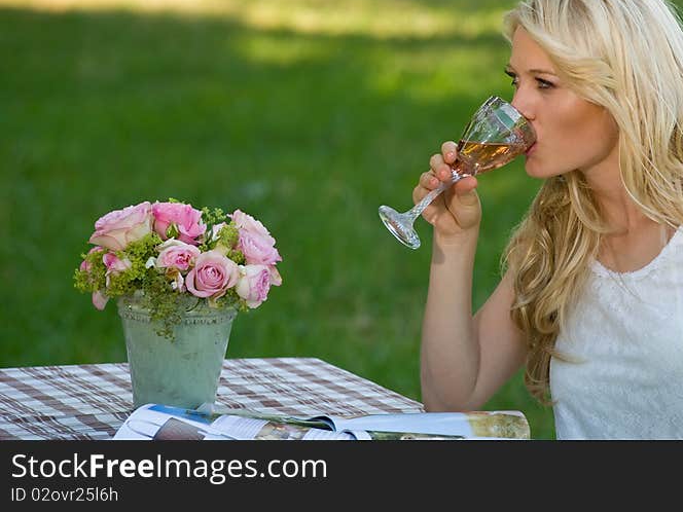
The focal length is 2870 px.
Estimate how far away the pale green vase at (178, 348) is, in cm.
526.2
